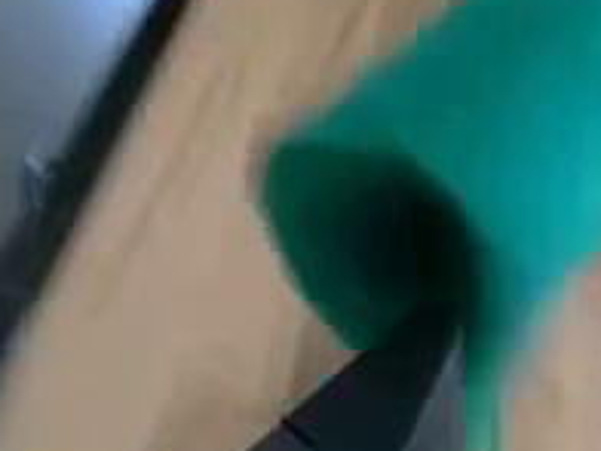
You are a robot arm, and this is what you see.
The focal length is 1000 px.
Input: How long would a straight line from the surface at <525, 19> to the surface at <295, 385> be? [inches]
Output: 12
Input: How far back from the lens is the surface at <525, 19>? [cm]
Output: 12
